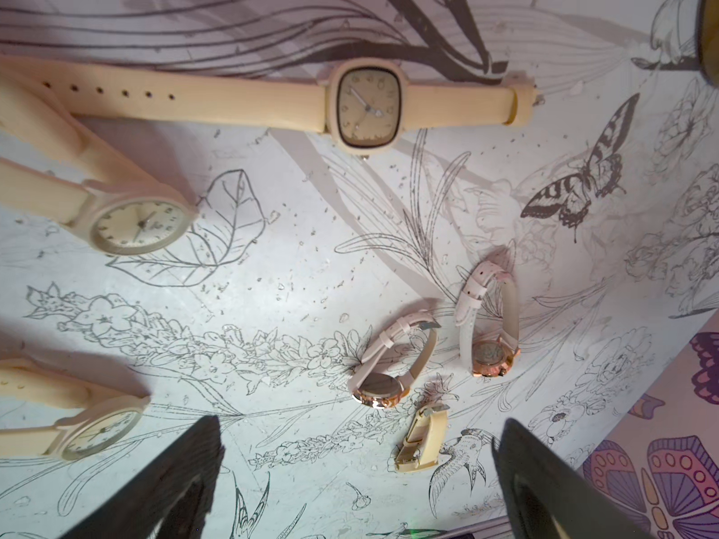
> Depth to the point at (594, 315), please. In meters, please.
About 0.280 meters.
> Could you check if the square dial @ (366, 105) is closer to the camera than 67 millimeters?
No.
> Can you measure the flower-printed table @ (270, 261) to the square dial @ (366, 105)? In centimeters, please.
About 7.9 centimeters.
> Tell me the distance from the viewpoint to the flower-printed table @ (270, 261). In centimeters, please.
About 14.8 centimeters.
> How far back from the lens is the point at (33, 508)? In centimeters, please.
About 16.8 centimeters.
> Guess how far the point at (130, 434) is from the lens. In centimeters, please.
About 16.7 centimeters.
